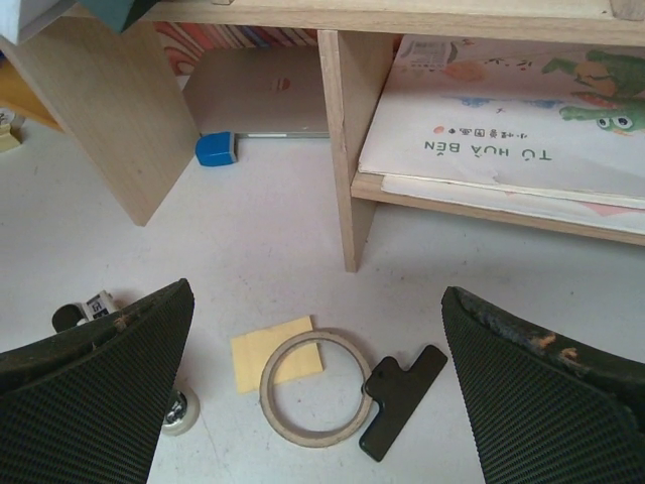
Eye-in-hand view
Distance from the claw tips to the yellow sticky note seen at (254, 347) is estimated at 23 cm.
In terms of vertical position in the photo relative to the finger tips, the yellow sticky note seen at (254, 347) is further down.
